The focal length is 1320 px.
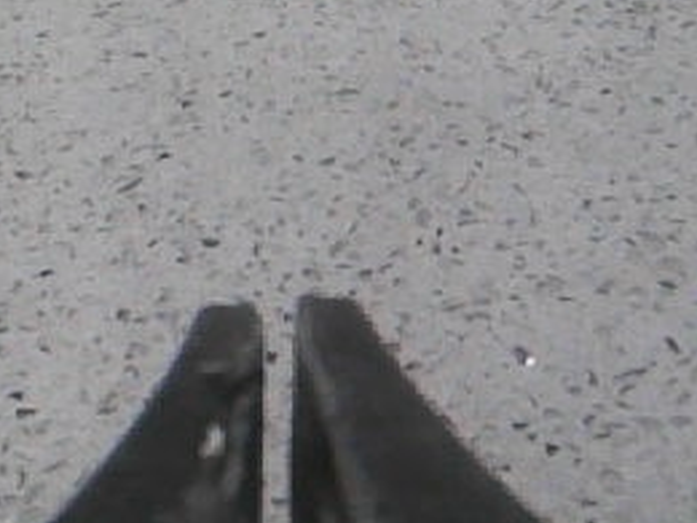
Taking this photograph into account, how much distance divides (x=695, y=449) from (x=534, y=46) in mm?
91

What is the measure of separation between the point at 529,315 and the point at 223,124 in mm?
63

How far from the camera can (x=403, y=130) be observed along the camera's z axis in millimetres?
219

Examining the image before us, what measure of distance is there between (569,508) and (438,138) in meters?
0.073

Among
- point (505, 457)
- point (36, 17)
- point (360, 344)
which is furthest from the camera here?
point (36, 17)

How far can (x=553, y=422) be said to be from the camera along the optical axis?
174 mm

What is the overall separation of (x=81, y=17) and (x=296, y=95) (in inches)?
1.85

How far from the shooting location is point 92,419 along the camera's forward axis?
6.72 inches

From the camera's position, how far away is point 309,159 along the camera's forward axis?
21.2cm

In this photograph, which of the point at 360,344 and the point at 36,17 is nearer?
the point at 360,344

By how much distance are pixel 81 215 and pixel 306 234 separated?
0.034m

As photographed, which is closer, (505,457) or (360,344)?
(360,344)

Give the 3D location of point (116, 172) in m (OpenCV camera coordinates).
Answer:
(-0.037, -0.014, 0.208)

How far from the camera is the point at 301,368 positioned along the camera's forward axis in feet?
0.330

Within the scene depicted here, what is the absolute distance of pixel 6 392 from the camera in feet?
0.568

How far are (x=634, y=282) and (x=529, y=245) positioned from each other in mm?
16

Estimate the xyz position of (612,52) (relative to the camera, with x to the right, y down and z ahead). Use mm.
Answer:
(48, -38, 240)

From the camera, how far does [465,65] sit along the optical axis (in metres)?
0.234

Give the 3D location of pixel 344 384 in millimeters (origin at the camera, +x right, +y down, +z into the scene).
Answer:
(0, 9, 97)

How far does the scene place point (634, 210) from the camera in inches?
8.12

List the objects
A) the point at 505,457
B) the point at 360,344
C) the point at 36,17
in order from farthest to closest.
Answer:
1. the point at 36,17
2. the point at 505,457
3. the point at 360,344

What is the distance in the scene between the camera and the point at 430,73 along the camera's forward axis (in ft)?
0.763
